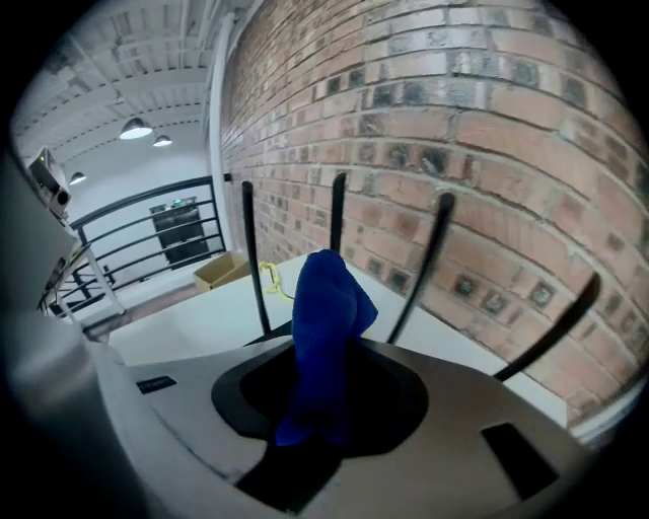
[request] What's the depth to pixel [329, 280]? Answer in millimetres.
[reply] around 99 millimetres
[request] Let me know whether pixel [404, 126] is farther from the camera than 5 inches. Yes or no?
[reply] yes
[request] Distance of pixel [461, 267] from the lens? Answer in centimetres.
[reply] around 21.4 centimetres
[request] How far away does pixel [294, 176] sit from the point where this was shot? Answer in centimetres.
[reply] around 49.7 centimetres
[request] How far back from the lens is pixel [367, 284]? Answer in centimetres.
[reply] around 35.8 centimetres
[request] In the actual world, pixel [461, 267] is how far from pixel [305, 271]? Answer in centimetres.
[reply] around 27.7 centimetres
